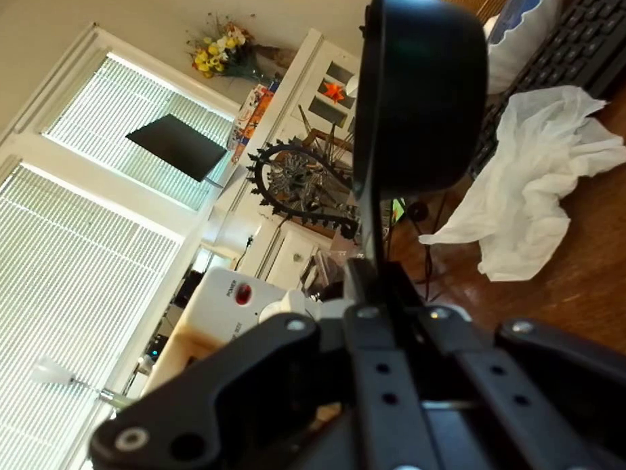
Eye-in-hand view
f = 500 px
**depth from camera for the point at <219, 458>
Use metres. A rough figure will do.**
0.1m

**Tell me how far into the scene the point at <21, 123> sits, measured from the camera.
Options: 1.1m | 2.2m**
2.2m

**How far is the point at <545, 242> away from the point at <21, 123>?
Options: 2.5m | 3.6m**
2.5m

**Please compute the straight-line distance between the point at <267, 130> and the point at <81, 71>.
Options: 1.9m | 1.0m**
1.0m

